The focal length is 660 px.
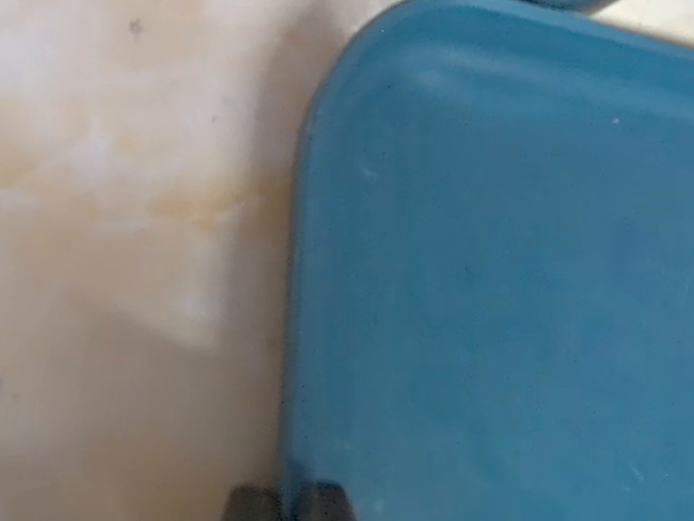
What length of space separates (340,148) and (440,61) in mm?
26

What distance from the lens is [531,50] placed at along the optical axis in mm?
128

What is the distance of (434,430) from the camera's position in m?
0.116

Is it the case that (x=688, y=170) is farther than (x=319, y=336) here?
Yes

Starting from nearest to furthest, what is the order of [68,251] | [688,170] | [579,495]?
[68,251] < [579,495] < [688,170]

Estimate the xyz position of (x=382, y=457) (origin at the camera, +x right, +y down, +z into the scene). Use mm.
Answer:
(5, 28, 112)

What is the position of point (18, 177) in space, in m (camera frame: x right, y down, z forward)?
(-0.049, -0.012, 0.094)

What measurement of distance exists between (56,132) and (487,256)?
7.7 cm

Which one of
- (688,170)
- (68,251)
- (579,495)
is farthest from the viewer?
(688,170)

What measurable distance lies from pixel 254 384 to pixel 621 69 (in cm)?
9.5

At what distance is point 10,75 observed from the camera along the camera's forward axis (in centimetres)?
9.3

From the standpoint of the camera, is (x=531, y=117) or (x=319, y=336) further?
(x=531, y=117)

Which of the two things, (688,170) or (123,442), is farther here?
(688,170)

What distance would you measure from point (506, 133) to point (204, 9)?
6.1cm

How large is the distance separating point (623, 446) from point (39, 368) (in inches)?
4.07

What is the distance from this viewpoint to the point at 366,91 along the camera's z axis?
11.7cm

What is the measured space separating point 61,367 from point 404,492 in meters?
0.057

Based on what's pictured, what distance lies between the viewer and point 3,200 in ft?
0.304

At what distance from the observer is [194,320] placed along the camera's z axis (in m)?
0.105

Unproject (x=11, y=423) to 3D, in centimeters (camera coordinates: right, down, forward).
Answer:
(-4.7, 2.1, 9.2)

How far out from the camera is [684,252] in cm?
14.6

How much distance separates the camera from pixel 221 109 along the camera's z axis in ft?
0.356

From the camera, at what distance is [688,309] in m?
0.145
